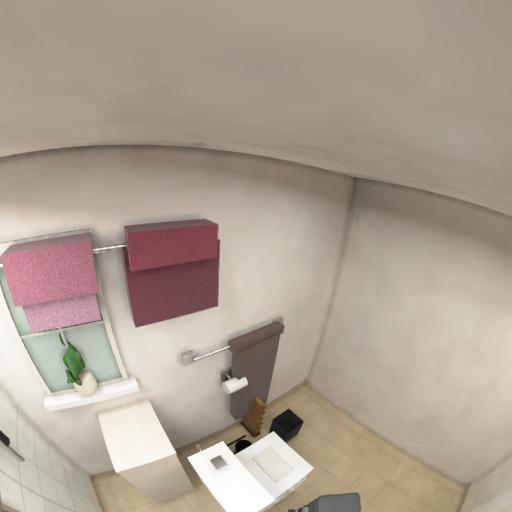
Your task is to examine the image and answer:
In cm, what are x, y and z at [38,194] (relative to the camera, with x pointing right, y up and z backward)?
(-82.2, 23.3, -57.2)

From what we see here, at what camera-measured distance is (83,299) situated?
0.702 metres

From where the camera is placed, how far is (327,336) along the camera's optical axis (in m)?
2.276

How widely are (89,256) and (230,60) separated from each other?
30.09 inches

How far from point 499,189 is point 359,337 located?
6.126 ft

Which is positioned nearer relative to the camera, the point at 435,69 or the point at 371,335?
the point at 435,69

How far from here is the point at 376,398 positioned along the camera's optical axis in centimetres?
181.1

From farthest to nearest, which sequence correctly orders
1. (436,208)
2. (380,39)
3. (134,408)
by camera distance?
(436,208)
(134,408)
(380,39)

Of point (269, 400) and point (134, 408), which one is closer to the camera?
point (134, 408)

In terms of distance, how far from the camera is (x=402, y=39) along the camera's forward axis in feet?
0.283

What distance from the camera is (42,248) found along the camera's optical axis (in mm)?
535

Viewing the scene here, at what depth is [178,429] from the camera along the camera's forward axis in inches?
57.05

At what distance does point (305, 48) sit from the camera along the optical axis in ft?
0.450

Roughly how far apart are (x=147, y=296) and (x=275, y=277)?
0.888m

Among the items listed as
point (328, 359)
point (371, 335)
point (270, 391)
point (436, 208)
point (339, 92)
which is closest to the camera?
point (339, 92)

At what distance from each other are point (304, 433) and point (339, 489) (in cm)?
75.9

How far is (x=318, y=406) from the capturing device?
7.342 ft

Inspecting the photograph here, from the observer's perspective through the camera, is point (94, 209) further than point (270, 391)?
No

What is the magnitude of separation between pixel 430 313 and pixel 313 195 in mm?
1306

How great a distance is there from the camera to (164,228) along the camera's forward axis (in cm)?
82.1

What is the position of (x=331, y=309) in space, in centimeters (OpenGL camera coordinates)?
(76.3, -54.1, -220.2)

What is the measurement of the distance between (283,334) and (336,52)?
6.305ft

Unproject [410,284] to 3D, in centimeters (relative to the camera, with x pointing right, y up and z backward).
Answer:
(122.4, -22.6, -153.4)
